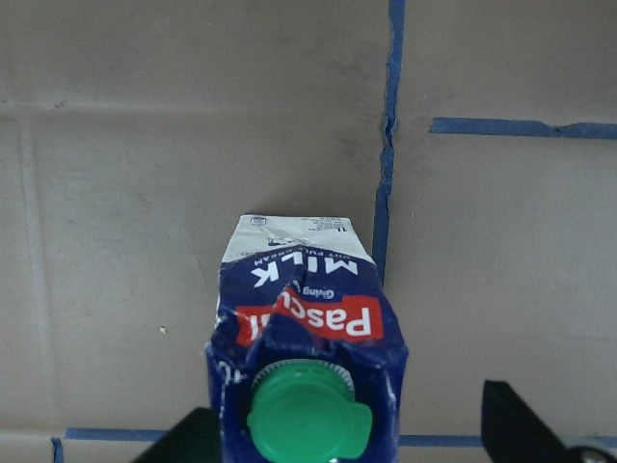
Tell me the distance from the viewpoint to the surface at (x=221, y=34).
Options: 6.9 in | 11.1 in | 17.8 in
11.1 in

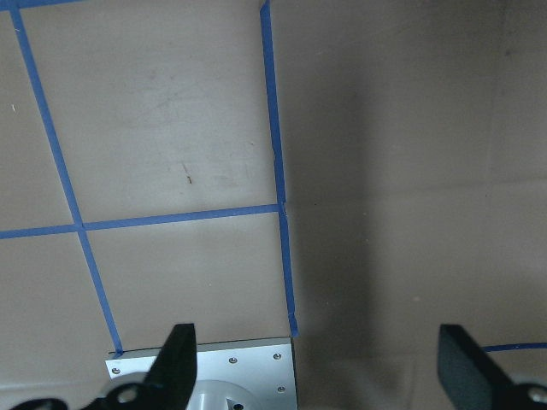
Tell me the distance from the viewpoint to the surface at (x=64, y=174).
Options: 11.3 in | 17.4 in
17.4 in

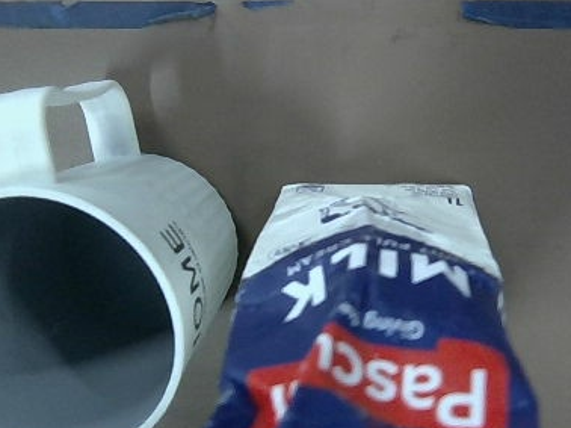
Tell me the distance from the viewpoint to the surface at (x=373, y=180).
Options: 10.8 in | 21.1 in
10.8 in

